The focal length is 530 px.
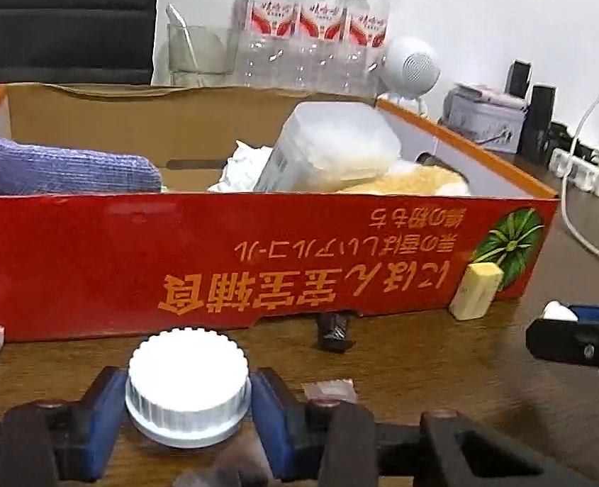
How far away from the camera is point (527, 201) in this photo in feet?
0.931

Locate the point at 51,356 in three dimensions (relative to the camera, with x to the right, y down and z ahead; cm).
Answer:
(-10.3, 4.8, 20.1)

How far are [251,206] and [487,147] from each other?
61.0cm

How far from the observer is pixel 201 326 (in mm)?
235

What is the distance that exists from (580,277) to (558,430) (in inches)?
8.12

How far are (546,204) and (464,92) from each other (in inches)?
19.27

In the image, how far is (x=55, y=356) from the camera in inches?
7.95

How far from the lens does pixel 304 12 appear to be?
0.593 meters

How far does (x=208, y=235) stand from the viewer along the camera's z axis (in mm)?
211

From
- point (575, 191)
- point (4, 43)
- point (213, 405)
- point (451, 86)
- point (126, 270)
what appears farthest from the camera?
point (451, 86)

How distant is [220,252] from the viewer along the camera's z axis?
0.715 feet

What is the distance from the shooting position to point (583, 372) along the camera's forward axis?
268mm

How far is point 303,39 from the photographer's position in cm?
60.7

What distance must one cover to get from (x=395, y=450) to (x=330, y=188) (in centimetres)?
19.9

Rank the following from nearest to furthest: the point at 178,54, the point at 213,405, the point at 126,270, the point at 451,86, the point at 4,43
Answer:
the point at 213,405, the point at 126,270, the point at 4,43, the point at 178,54, the point at 451,86

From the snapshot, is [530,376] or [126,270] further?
[530,376]

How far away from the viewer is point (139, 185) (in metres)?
0.191

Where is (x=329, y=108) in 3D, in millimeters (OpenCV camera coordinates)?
(18, -75, 292)

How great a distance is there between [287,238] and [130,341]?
0.082 m

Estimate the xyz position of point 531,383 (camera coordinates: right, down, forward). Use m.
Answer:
(0.123, 0.070, 0.251)

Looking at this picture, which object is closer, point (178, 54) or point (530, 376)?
point (530, 376)

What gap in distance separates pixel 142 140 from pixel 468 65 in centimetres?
55.8

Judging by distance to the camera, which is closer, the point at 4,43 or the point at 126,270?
the point at 126,270
